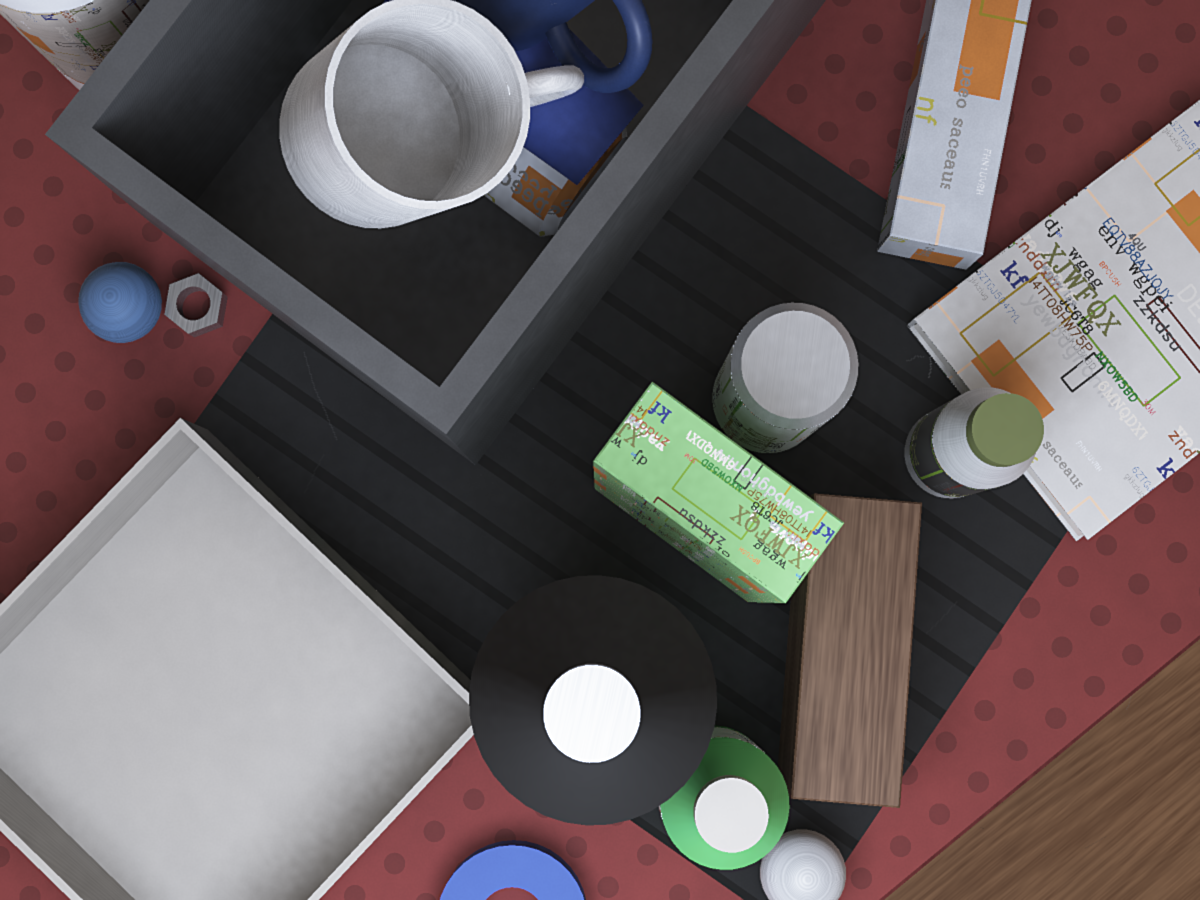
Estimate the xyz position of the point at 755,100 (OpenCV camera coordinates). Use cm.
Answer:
(7.7, -17.2, 90.7)

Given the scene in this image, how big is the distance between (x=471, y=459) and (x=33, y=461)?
0.218 meters

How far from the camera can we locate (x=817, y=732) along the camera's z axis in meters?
0.813

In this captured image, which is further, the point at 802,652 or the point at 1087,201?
the point at 1087,201

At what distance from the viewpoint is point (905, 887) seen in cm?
176.7

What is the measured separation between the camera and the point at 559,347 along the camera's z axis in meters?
0.877

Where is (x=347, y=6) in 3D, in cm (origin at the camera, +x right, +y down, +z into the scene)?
(-12.4, -21.8, 90.6)

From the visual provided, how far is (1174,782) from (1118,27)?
1057 mm

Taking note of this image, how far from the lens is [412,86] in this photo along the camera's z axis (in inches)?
30.66

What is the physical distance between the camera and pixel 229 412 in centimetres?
89.3

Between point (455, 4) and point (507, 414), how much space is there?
23.2 cm

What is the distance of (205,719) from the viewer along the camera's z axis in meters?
0.878

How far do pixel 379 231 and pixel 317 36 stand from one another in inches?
3.92

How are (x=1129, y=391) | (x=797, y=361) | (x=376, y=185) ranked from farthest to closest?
(x=1129, y=391)
(x=797, y=361)
(x=376, y=185)

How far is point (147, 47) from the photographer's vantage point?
2.409 feet

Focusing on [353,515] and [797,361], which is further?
[353,515]

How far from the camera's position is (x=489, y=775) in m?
0.881

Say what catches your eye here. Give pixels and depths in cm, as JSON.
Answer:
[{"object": "bottle", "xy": [729, 805], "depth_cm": 75.1}, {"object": "ball", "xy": [803, 868], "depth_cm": 83.7}]
